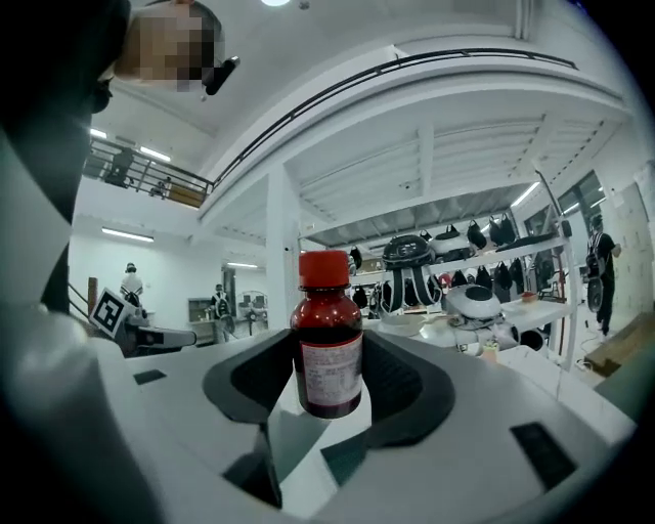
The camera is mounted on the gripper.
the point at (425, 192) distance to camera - 211.5 cm
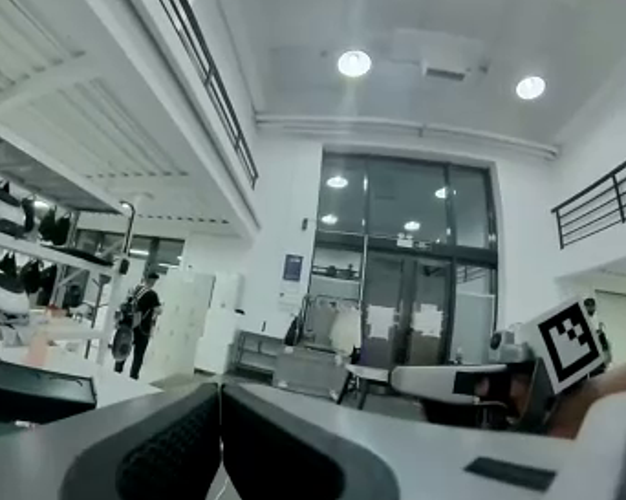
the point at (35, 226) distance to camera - 120.0 cm
